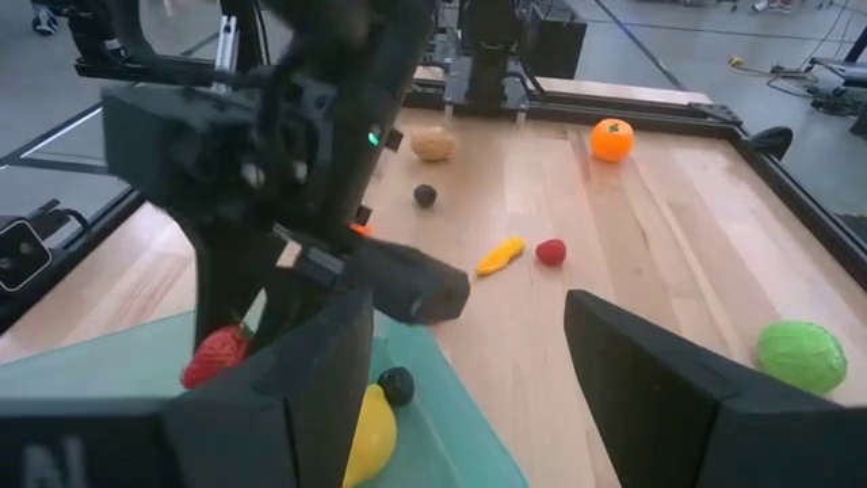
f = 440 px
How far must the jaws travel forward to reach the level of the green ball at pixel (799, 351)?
0.163 meters
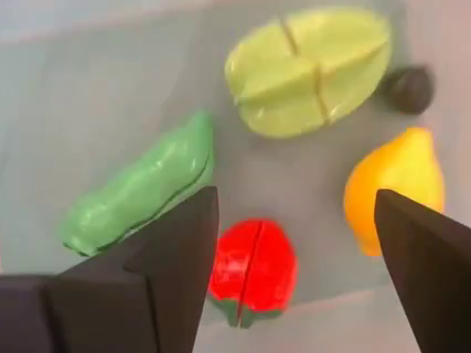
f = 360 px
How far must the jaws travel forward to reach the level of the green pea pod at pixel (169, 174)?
0.044 meters
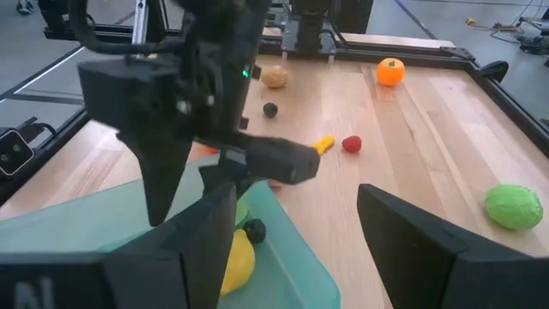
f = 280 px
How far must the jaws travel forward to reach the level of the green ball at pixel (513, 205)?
0.166 meters
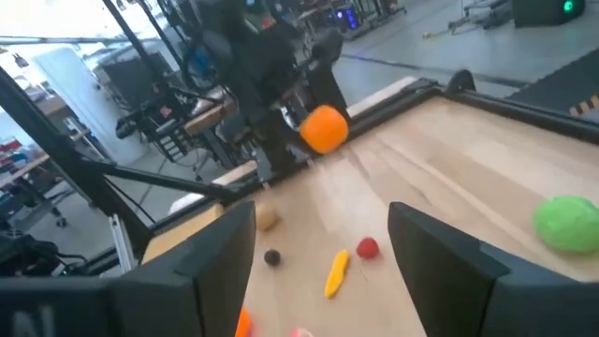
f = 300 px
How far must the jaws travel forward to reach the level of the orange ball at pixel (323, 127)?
0.239 meters
